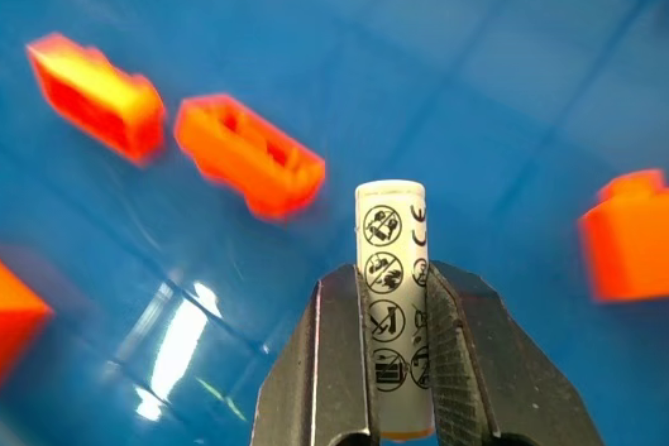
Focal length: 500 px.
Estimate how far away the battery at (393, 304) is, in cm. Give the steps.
Physical span ≈ 5.1 cm
Opposite edges: (389, 180), (398, 438)
Apparent span = sqrt((398 - 389)^2 + (438 - 180)^2) = 258 px
Distance from the camera = focal length * physical span / apparent span = 500 * 5.1 / 258 = 9.9 cm
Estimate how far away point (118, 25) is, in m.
0.178
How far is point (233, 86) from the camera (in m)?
0.170
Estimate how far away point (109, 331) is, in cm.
15.6
